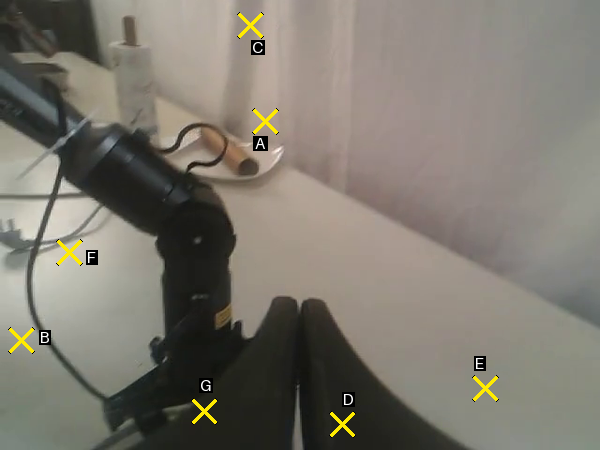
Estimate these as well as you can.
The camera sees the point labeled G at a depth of 2.7 inches.
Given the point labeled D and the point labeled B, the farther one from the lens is the point labeled B.
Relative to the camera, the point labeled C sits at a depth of 37.9 inches.
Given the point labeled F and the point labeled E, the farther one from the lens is the point labeled F.
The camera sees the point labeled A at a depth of 40.9 inches.
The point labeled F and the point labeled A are 21.0 inches apart.
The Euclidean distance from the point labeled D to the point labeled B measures 21.0 inches.
